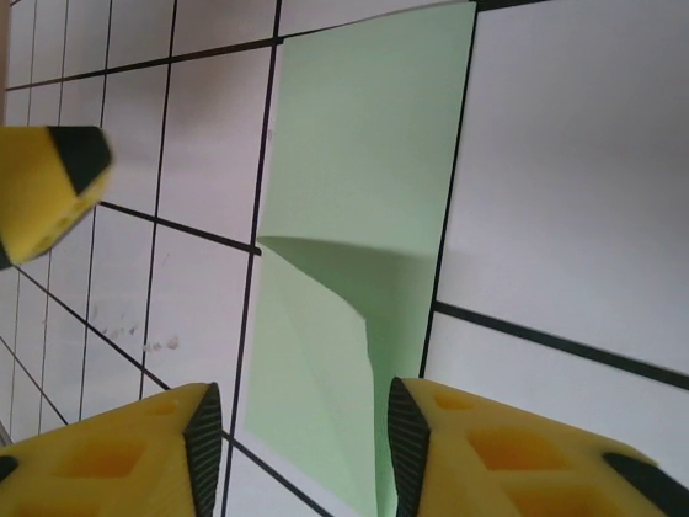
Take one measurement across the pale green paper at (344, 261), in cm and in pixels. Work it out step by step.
Physical size ≈ 19.1 cm
Opposite edges: (312, 478), (381, 17)
Apparent size = √((381 − 312)² + (478 − 17)²) = 466 px
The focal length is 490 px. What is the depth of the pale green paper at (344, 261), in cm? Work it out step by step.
Distance from the camera = focal length × physical size / apparent size = 490 × 19.1 / 466 = 20.1 cm
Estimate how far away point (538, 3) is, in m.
0.143
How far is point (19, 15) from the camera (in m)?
0.554
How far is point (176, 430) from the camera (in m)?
0.071
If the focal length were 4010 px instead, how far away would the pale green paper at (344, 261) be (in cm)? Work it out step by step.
Distance from the camera = focal length × physical size / apparent size = 4010 × 19.1 / 466 = 164.4 cm
